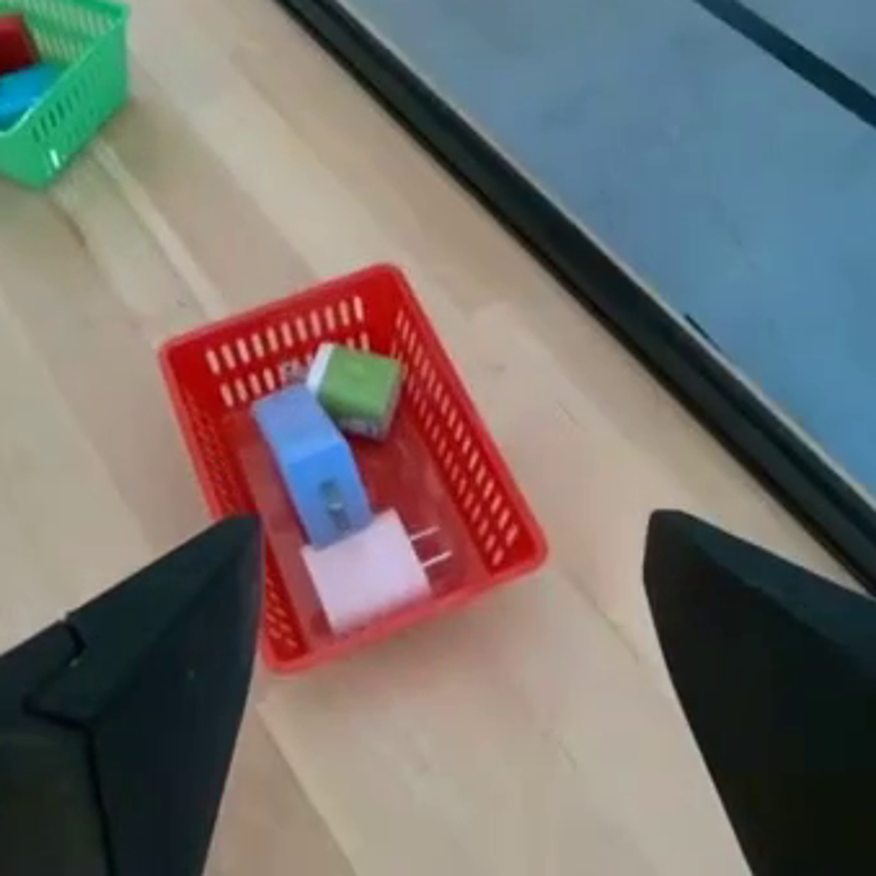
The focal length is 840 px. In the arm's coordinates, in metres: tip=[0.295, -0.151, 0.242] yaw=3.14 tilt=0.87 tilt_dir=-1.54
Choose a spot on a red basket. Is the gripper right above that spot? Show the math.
Red basket: at (432, 474)
Where the gripper would land: (442, 770)
Gap right in the picture ≈ 0.000 m
Gap up in the picture ≈ 0.127 m
Picture right, in the arm's axes = (cos(yaw), sin(yaw)) = (cos(3.14), sin(3.14)) = (-1.000, 0.002)
Picture up, in the arm's axes = (-sin(yaw), cos(yaw)) = (-0.002, -1.000)
Move = gap right × picture right + gap up × picture up = 0.000 × (-1.000, 0.002) + 0.127 × (-0.002, -1.000) = (0.000, -0.127) m
Target = tip + move = (0.295, -0.151) + (0.000, -0.127) = (0.295, -0.278) m
Distance to move = √(0.000² + (-0.127)²) = 0.127 m
Lined up (within 0.02 m)? 0.127 ≥ 0.02, so no
